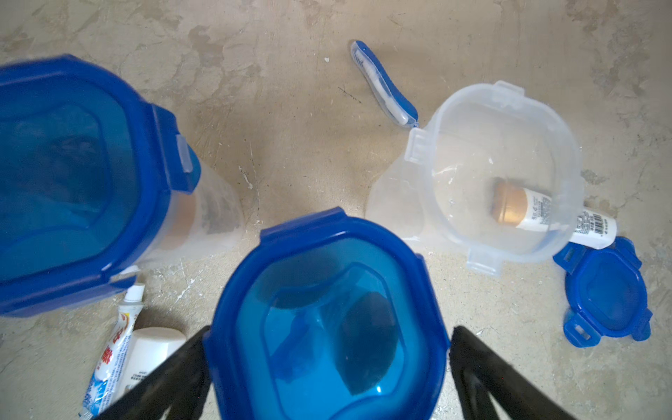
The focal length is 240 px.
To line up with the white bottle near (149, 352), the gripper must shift left.
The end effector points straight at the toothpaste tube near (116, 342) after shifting 17.6 cm to the left and 8.9 cm down.
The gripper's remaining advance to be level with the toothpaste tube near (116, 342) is 6.1 cm.
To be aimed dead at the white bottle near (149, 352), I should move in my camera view down.
